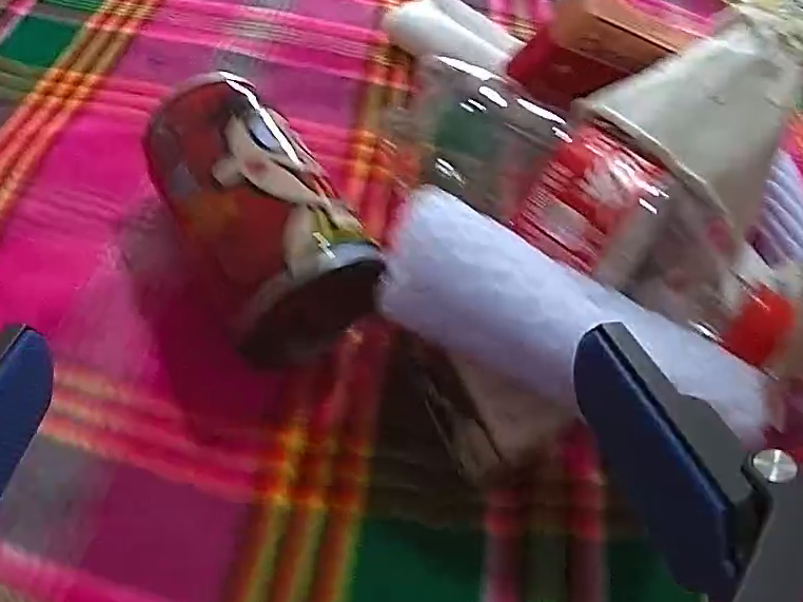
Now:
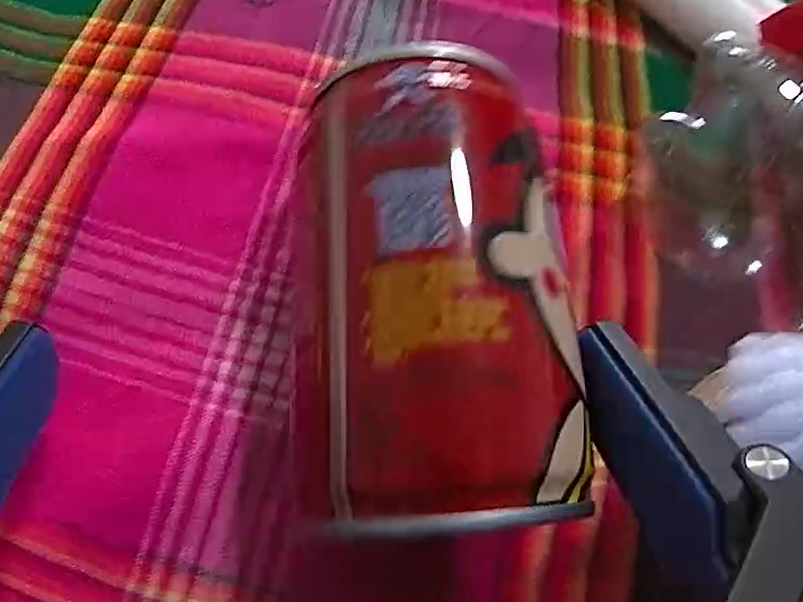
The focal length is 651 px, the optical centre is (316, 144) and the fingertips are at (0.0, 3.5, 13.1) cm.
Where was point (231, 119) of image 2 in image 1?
[134, 124]
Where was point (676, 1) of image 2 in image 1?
[448, 56]
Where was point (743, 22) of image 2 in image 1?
[492, 63]
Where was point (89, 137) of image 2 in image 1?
[46, 131]
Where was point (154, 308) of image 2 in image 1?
[80, 220]
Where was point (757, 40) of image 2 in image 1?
[498, 73]
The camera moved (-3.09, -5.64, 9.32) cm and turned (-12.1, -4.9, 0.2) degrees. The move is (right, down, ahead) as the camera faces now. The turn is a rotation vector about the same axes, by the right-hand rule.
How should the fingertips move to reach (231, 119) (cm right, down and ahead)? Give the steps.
Same point in image 1: (134, 124)
Lens distortion: small
Without the rotation = (134, 124) rotated by (12.1, 4.9, -0.2) degrees = (188, -14)
Shift in y = -14 - 119 = -133 px
Pixels from centre = -14 - 144 = -158 px
Depth = (focal length * move down - pixels from centre * move ahead) / shift = (651 * (-5.64) - (-158) * 9.32) / (-133) = (-3671.64 - (-1472.56)) / (-133) = -2199.08 / (-133) = 16.5 cm
Right of the camera = (x - centre x) * depth / focal length = (231 - 316) * 16.5 / 651 = -2.2 cm
Down from the camera = (y - centre y) * depth / focal length = (119 - 144) * 16.5 / 651 = -0.6 cm
From the fingertips = (right, down, depth) - fingertips = (-2.2, -0.6, 16.5) - (0.0, 3.5, 13.1) = (-2.2, -4.1, 3.4) cm
Between the fingers? no
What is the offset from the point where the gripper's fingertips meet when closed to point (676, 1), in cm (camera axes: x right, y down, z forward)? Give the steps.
Same point in image 1: (448, 56)
Lens distortion: too large to triangulate
Depth by eye ≈ 18.8 cm
Right of the camera ≈ 11.9 cm
Down from the camera ≈ -4.7 cm
From the fingertips = (right, down, depth) - fingertips = (11.9, -4.7, 18.8) - (0.0, 3.5, 13.1) = (11.9, -8.2, 5.7) cm
Between the fingers? no
